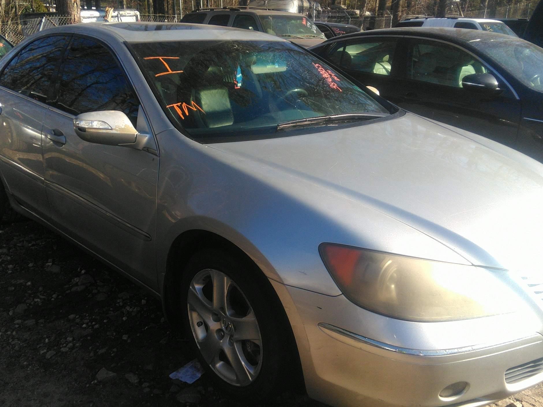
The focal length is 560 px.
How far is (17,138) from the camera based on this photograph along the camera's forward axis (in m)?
3.81

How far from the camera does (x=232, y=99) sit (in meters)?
3.05

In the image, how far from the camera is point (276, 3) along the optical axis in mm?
18174

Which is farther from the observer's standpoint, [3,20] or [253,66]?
[3,20]

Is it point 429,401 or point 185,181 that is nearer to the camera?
point 429,401

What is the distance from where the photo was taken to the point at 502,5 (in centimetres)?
3394

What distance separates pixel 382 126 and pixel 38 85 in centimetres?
229

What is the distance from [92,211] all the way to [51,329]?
70 centimetres

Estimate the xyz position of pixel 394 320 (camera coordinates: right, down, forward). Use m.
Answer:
(0.42, 0.40, 1.90)

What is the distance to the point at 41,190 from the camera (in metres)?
3.63

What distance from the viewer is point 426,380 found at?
188cm

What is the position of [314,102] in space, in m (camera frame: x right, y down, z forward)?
(0.25, -0.59, 3.27)

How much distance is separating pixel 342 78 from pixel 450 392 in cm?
241

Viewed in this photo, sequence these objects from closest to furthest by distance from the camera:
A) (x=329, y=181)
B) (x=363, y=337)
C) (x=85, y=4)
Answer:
1. (x=363, y=337)
2. (x=329, y=181)
3. (x=85, y=4)

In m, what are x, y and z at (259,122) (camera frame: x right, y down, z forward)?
(-0.07, -0.43, 2.93)

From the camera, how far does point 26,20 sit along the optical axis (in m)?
16.3

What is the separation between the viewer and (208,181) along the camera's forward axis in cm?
244

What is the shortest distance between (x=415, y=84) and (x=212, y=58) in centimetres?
314

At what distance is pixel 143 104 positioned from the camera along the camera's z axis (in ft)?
9.37

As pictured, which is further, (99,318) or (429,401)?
(99,318)

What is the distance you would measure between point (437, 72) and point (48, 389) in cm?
468

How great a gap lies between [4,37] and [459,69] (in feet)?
22.5

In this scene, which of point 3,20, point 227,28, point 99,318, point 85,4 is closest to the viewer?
point 99,318
